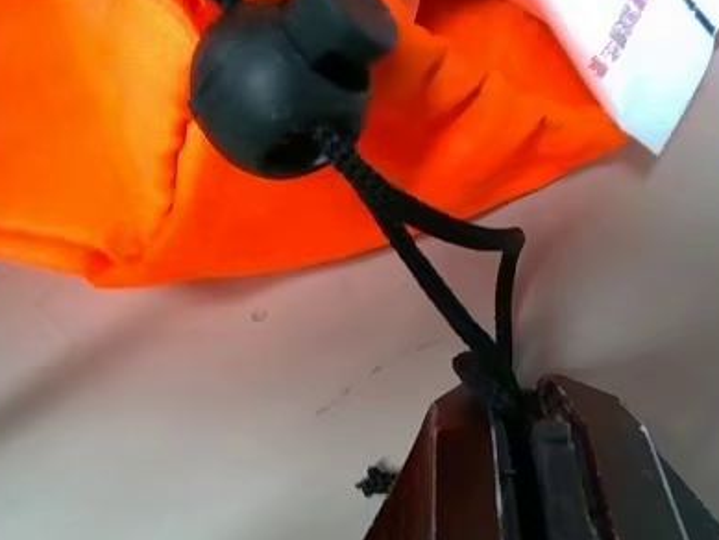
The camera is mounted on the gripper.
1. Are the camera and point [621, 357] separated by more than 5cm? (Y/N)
Y
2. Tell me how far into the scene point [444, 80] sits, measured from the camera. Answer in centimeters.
10.0
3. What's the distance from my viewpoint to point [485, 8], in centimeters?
12.9
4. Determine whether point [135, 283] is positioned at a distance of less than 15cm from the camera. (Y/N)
Y
